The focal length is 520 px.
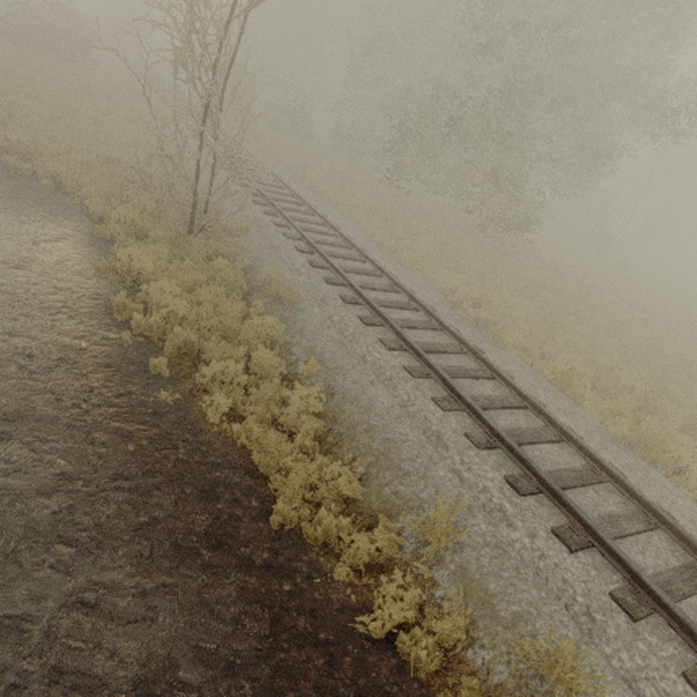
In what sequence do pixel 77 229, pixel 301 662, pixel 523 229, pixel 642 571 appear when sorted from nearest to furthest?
pixel 301 662 → pixel 642 571 → pixel 77 229 → pixel 523 229

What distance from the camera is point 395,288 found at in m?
13.1

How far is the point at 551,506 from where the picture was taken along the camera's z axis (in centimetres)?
678

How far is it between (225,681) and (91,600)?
147cm

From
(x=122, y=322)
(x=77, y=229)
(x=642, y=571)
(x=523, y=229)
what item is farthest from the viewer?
(x=523, y=229)

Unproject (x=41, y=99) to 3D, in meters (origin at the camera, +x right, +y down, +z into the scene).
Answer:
(-11.97, -9.74, 22.67)

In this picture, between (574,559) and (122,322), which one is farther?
(122,322)

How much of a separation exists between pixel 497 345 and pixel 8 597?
10.3 m

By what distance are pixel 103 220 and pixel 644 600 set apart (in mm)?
13836

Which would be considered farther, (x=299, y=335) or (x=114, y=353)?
(x=299, y=335)

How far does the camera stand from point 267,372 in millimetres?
8817

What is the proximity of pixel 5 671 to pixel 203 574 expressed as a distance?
1.69m

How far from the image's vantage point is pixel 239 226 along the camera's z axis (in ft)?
46.1

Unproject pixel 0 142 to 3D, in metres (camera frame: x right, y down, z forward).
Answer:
(-9.59, -5.70, 16.07)

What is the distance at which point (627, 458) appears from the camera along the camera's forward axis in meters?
8.93

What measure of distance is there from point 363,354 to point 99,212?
8.11m

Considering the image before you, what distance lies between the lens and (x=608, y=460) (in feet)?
27.4

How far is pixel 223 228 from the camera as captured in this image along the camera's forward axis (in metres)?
14.3

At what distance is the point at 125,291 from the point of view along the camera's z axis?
981cm

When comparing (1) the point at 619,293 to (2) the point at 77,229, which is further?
(1) the point at 619,293

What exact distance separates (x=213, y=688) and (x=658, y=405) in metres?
12.3

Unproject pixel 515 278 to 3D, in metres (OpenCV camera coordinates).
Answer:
(6.73, -2.74, 20.28)

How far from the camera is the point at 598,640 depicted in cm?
507
